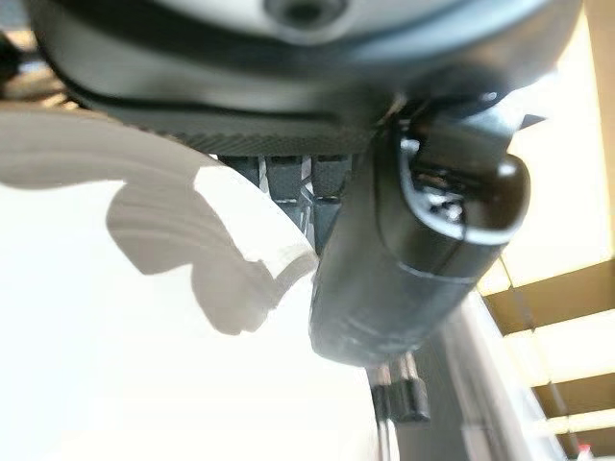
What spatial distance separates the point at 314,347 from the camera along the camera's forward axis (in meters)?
0.091

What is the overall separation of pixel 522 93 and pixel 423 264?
0.119 feet

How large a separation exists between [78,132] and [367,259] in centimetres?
10.2

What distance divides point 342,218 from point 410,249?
1.9 centimetres

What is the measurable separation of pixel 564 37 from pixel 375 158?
0.116 ft

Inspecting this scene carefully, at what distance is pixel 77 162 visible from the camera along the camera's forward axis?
96 millimetres

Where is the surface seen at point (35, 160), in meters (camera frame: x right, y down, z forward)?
(-0.087, -0.025, 0.088)

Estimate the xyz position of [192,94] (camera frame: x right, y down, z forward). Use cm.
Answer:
(-2.3, -2.6, 5.2)

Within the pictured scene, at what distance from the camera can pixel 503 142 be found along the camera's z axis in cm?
5.4

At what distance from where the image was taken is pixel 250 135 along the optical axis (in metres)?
0.061

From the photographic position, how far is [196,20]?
41mm

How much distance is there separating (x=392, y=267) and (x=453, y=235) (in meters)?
0.013

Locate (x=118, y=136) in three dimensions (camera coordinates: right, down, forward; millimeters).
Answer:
(-70, -37, 101)

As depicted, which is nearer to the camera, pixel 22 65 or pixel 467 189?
pixel 467 189

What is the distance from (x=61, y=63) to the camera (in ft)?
0.152

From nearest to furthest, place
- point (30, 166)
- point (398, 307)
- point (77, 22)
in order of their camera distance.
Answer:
point (77, 22) < point (398, 307) < point (30, 166)

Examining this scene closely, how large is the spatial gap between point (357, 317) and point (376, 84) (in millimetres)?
49

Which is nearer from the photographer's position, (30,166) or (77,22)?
(77,22)

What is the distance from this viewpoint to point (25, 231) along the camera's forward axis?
0.090 meters

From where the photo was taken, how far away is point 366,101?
5.3 centimetres

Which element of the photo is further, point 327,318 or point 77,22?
point 327,318

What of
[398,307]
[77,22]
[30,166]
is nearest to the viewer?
[77,22]

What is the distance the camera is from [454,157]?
0.055m
